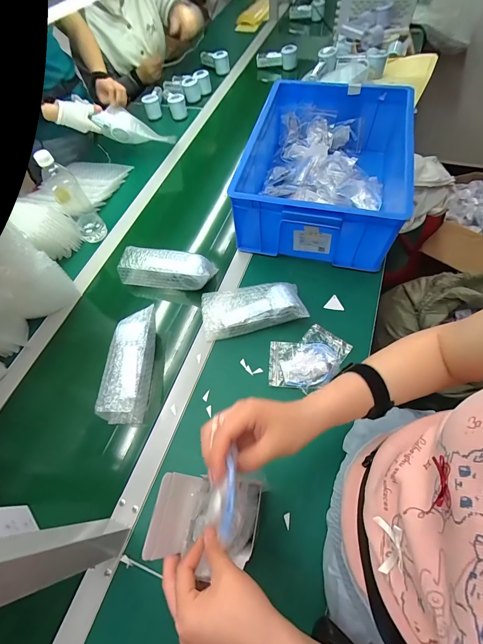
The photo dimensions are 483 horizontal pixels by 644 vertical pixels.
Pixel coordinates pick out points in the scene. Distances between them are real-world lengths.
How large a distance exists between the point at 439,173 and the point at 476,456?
1030 millimetres

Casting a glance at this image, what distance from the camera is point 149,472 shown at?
1.666ft

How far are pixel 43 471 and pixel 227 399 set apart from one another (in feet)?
1.507

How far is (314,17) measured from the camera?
1.202 m

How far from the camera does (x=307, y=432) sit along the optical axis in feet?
0.949

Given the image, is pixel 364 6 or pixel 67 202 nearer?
pixel 67 202

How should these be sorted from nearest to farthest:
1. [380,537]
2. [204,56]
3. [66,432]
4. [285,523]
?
[380,537] < [285,523] < [66,432] < [204,56]

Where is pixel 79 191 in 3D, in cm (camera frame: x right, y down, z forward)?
(-36.8, -29.6, 67.7)

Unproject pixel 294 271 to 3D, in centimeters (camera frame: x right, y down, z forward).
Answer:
(12.2, -11.5, 68.3)

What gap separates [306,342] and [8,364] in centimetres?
61.0

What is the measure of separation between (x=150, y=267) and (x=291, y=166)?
18.75 inches

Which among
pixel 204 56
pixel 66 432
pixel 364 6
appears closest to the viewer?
pixel 66 432

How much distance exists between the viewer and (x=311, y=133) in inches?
32.86

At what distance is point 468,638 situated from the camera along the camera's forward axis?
0.167 metres

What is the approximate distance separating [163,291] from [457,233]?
1.087 meters

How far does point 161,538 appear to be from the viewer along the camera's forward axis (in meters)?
0.275

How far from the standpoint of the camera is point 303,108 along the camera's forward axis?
80.0 centimetres

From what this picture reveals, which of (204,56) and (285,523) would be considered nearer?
(285,523)

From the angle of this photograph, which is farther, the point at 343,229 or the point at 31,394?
the point at 31,394

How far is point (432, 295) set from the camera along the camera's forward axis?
91.9 centimetres

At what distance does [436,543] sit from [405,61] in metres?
1.311

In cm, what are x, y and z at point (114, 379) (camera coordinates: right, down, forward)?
(-22.1, 10.0, 51.9)

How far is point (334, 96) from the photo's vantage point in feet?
2.465
